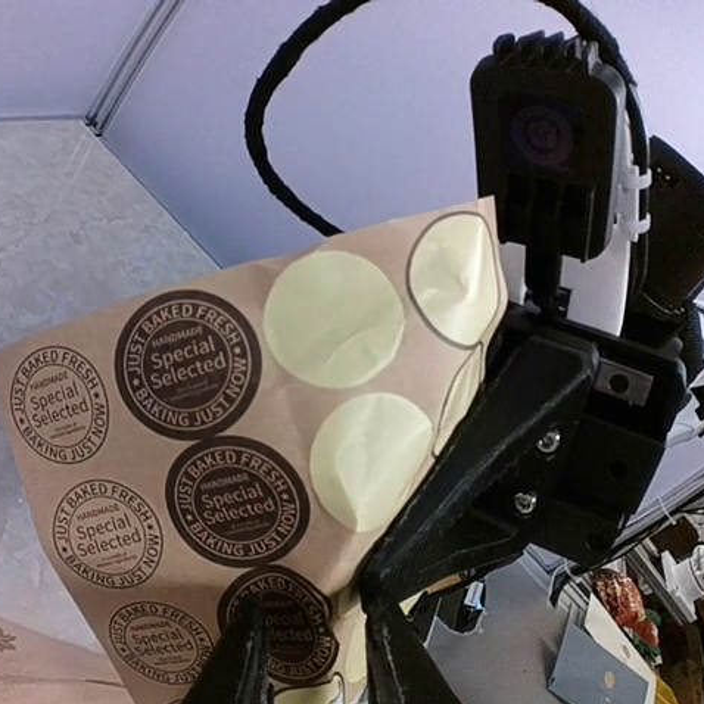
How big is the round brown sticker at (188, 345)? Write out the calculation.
Physical span ≈ 2.6 cm
Edges: (188, 290), (188, 439)
Span in the image = 439 - 290 = 149 px
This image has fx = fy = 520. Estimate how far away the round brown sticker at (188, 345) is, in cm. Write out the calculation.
Distance from the camera = focal length * physical span / span in the image = 520 * 2.6 / 149 = 9.1 cm
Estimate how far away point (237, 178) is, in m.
0.705
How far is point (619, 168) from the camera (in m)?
0.102
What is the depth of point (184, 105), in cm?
69.9
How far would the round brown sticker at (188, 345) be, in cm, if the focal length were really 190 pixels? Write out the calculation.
Distance from the camera = focal length * physical span / span in the image = 190 * 2.6 / 149 = 3.3 cm
